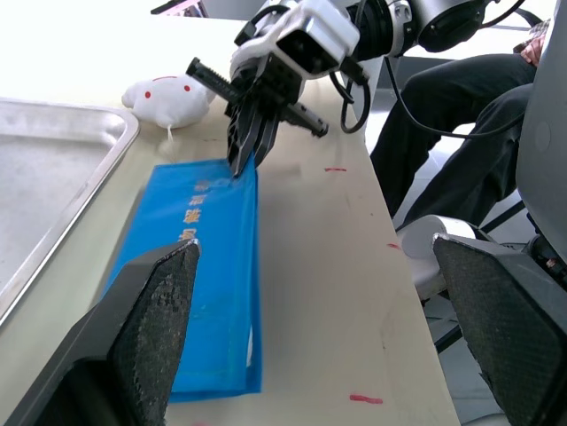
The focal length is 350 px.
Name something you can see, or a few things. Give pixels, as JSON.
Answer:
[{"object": "pack", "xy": [199, 267]}]

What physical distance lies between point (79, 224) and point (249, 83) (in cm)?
16.5

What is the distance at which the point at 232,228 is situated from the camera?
220 mm

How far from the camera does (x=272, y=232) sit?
0.257 metres

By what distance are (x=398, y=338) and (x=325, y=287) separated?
5.2 cm

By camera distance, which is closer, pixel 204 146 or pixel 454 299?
pixel 454 299

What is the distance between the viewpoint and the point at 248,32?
11.17 inches

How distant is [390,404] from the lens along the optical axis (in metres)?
0.177

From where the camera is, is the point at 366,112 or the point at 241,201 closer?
the point at 241,201

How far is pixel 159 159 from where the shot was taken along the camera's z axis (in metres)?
0.317

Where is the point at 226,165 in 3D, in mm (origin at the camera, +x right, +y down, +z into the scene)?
(-44, -36, 267)

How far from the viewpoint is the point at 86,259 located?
23.1 centimetres

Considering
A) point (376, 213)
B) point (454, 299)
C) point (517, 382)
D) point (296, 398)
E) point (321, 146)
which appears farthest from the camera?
point (321, 146)

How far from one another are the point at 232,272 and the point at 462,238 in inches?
5.09

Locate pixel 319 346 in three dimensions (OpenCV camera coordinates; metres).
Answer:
(0.020, 0.075, 0.196)

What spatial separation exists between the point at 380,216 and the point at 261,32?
17.3 cm

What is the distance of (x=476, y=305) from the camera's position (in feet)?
0.267

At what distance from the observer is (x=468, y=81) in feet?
2.981
